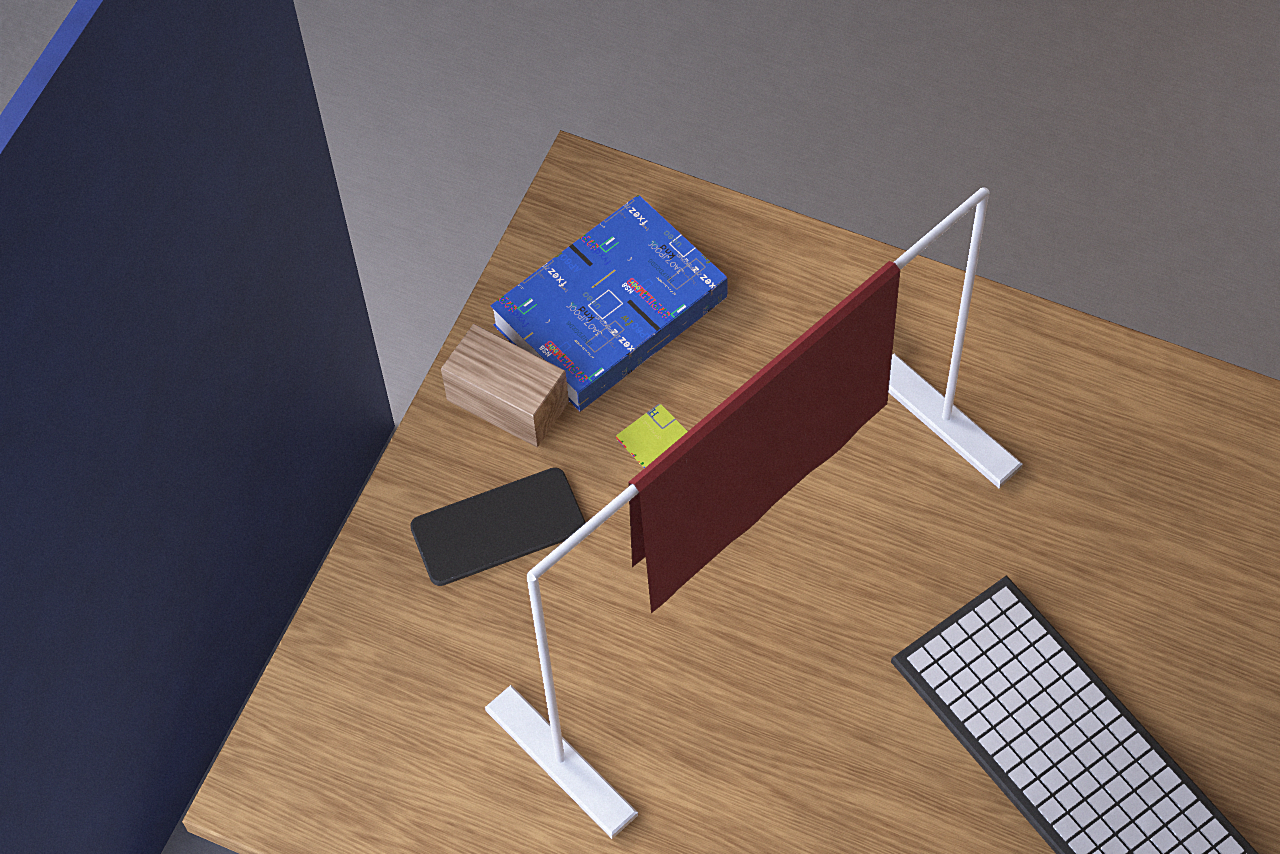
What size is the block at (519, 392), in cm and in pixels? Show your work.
Physical span: about 11.3 cm
Edge pixels: (450, 356), (560, 414)
Span in pixels = sqrt((560 - 450)^2 + (414 - 356)^2) = 124 px
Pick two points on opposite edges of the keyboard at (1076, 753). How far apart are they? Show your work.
Physical span: about 12.9 cm
Edge pixels: (1017, 807), (1126, 709)
Span in pixels = sqrt((1126 - 1017)^2 + (807 - 709)^2) = 147 px
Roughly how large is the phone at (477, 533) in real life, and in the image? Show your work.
Physical span: about 14.8 cm
Edge pixels: (420, 554), (575, 498)
Span in pixels = sqrt((575 - 420)^2 + (554 - 498)^2) = 165 px
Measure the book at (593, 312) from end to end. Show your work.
Physical span: about 18.3 cm
Edge pixels: (538, 356), (687, 240)
Span in pixels = sqrt((687 - 538)^2 + (356 - 240)^2) = 189 px
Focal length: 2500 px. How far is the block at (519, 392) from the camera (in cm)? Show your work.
Depth = focal length * physical span / span in pixels = 2500 * 11.3 / 124 = 227.8 cm
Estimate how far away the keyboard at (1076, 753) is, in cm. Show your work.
Depth = focal length * physical span / span in pixels = 2500 * 12.9 / 147 = 219.4 cm
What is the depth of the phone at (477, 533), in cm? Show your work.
Depth = focal length * physical span / span in pixels = 2500 * 14.8 / 165 = 224.2 cm
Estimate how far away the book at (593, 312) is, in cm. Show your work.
Depth = focal length * physical span / span in pixels = 2500 * 18.3 / 189 = 242.1 cm
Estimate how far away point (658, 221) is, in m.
2.349
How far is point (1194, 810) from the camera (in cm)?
207.8
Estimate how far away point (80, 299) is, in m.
2.261
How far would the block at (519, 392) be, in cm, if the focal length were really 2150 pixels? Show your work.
Depth = focal length * physical span / span in pixels = 2150 * 11.3 / 124 = 195.9 cm
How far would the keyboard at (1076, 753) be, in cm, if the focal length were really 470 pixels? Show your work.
Depth = focal length * physical span / span in pixels = 470 * 12.9 / 147 = 41.2 cm
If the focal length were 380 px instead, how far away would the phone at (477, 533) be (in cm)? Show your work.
Depth = focal length * physical span / span in pixels = 380 * 14.8 / 165 = 34.1 cm
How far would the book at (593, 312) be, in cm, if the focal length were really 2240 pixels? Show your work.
Depth = focal length * physical span / span in pixels = 2240 * 18.3 / 189 = 216.9 cm
